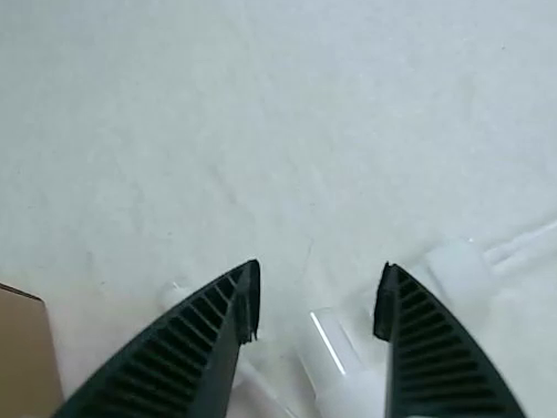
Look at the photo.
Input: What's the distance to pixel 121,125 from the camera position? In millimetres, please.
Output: That's 258 millimetres.
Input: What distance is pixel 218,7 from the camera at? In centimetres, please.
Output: Approximately 28 centimetres.
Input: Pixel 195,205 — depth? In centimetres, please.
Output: About 23 centimetres.
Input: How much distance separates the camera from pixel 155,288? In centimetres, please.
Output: It's 22 centimetres away.
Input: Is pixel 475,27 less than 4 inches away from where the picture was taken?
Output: no
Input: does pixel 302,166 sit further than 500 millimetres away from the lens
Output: no
